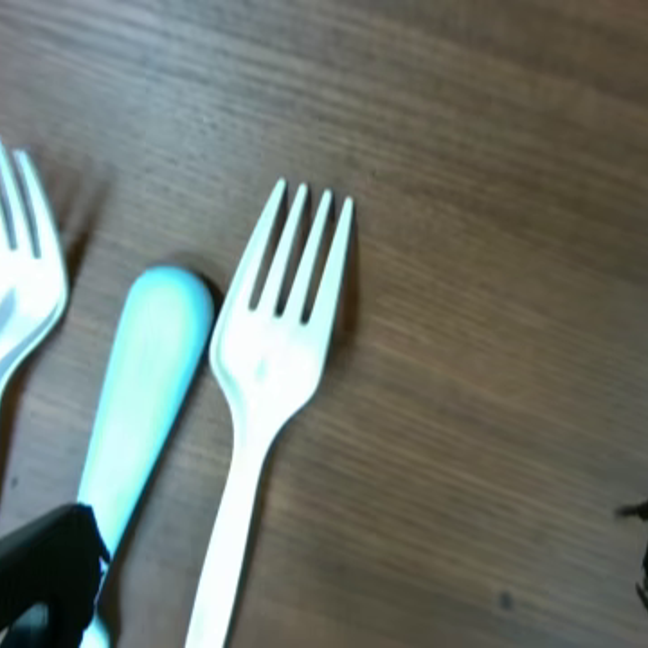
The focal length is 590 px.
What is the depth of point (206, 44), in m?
0.137
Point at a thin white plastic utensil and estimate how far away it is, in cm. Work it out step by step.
Pixel: (166, 317)
Edges: (101, 397), (173, 421)
Size in pixels = sqrt((173 - 101)**2 + (421 - 397)**2) = 76 px
Real size ~ 1.9 cm
Depth = focal length * real size / size in pixels = 590 * 1.9 / 76 = 14.8 cm
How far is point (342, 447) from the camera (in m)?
0.159
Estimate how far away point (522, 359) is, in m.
0.151
